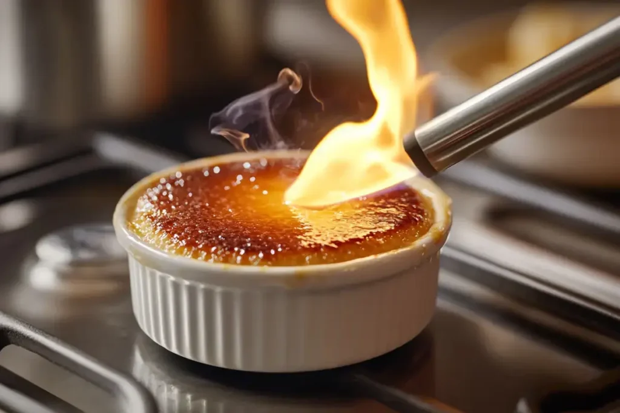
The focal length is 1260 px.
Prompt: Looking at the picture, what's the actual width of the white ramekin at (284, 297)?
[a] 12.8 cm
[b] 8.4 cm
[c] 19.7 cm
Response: [b] 8.4 cm

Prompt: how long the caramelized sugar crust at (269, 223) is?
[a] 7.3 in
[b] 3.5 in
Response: [b] 3.5 in

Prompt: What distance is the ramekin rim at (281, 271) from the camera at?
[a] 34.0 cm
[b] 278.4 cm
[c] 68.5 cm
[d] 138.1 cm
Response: [a] 34.0 cm

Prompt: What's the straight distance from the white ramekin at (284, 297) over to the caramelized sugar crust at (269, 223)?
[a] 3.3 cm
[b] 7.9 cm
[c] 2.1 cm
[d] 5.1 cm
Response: [a] 3.3 cm

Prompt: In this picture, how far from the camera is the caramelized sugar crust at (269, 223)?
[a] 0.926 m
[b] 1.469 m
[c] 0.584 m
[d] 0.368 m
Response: [d] 0.368 m

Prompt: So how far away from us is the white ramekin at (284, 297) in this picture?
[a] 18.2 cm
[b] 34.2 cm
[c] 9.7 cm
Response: [b] 34.2 cm

